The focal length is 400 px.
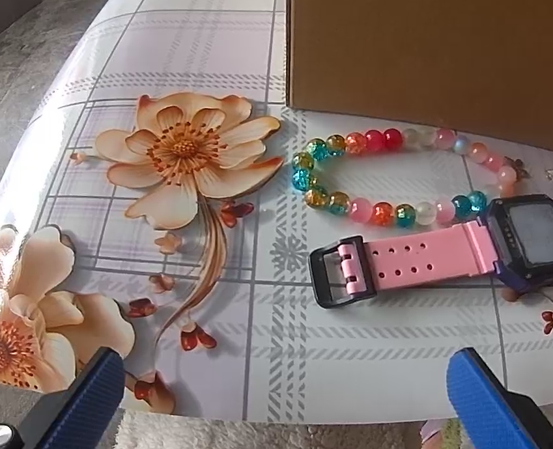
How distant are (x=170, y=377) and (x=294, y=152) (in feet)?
0.369

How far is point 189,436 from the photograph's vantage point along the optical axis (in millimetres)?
159

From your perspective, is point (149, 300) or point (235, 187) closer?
point (149, 300)

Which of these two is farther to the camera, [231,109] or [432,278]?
[231,109]

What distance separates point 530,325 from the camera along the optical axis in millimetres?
141

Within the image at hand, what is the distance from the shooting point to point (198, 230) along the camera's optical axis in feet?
0.536

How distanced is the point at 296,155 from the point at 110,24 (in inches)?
7.28

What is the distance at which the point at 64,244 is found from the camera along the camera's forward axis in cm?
15.8

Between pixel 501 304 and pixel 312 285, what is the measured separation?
0.081 meters

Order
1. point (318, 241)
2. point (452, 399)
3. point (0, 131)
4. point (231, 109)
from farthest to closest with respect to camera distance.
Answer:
1. point (0, 131)
2. point (231, 109)
3. point (318, 241)
4. point (452, 399)

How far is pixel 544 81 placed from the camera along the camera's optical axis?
0.160 m

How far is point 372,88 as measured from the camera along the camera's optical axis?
0.181 metres

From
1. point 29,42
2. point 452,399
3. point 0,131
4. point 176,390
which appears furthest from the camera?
point 29,42

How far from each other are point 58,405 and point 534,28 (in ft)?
0.737

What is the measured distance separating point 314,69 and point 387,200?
0.069 meters

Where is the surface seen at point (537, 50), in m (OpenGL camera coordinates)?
(0.124, 0.085, -0.149)

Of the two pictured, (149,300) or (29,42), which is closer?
(149,300)

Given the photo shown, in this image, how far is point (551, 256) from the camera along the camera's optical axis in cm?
14.2

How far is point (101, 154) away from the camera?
182 mm

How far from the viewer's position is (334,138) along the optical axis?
0.180 metres

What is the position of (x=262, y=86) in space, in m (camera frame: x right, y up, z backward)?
(-0.007, 0.075, -0.210)

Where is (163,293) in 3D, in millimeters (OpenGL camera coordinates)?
(-44, -26, -149)

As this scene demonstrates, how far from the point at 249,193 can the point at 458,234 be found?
9.0 centimetres
